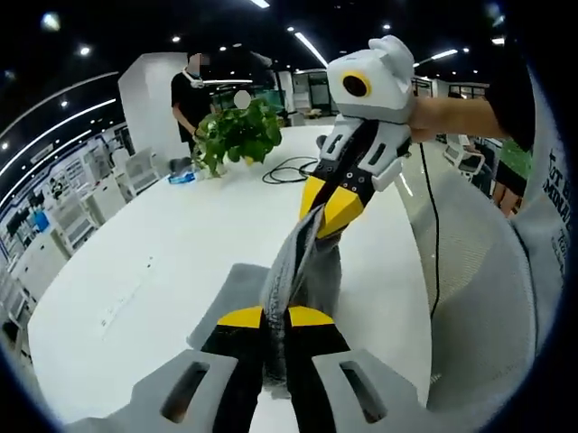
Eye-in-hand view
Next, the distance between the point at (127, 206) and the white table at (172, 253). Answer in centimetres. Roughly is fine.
around 64 cm
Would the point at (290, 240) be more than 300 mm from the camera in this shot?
no
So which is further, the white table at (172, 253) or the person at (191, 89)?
the person
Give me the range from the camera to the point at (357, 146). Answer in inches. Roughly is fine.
around 7 in
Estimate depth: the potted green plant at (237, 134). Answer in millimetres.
around 618 mm
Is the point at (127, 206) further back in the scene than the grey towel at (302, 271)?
yes
